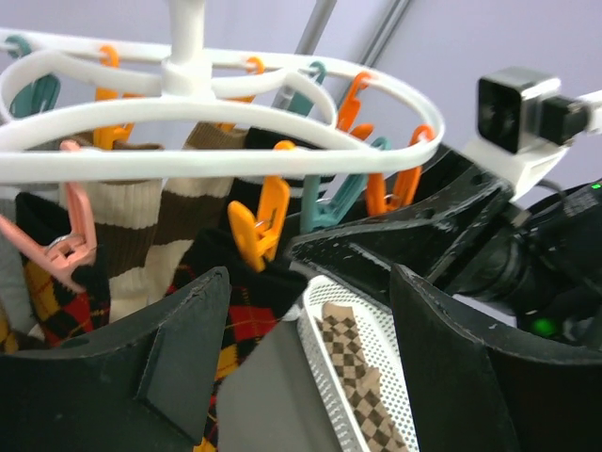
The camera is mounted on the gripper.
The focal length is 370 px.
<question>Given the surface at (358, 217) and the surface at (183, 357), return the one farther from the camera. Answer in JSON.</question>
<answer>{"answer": "surface at (358, 217)"}</answer>
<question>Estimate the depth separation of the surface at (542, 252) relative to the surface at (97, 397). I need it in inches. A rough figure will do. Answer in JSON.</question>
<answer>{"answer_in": 7}</answer>
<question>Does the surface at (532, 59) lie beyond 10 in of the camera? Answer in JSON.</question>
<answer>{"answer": true}</answer>
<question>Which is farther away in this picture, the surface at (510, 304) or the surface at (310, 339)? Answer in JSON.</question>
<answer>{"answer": "surface at (310, 339)"}</answer>
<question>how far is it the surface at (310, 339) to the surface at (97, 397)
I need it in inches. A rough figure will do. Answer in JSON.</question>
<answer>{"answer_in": 23}</answer>
